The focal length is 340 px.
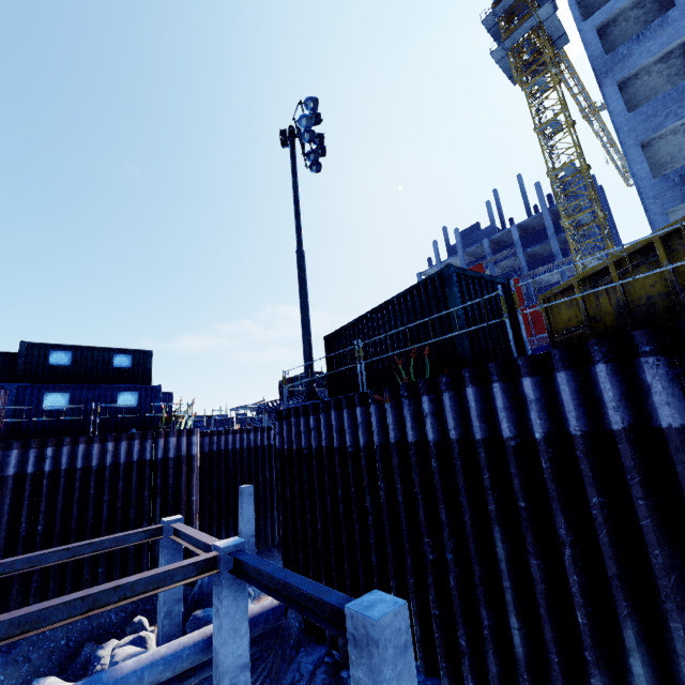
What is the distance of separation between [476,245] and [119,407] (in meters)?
48.5

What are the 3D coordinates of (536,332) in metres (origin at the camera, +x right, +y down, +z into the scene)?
(23.17, -1.21, 40.84)

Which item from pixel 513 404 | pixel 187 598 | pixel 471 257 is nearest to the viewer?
pixel 513 404

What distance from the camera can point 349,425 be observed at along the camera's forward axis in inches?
339

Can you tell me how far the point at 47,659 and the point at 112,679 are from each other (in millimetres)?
6397

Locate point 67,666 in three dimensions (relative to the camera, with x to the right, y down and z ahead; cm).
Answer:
(-906, 1068, 1130)

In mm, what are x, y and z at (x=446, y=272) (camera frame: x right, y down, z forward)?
(2424, -1629, 7957)

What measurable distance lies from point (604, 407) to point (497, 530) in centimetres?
259

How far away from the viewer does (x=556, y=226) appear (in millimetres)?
45781

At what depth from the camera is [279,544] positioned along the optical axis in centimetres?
2242

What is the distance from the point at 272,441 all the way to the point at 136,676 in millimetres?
16163

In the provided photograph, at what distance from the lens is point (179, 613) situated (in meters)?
11.1

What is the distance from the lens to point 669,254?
533cm

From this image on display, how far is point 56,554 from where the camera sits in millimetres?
9867

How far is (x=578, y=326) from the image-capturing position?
700 cm

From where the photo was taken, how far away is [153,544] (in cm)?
1500

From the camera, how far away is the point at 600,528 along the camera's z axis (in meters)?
4.57

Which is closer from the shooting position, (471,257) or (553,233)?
(553,233)

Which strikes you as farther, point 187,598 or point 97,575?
point 187,598

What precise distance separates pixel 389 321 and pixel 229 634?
826 cm

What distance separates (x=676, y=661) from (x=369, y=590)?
5.28 meters

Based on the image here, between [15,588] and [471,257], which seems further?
[471,257]

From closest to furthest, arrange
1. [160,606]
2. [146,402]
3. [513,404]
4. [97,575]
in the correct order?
[513,404], [160,606], [97,575], [146,402]
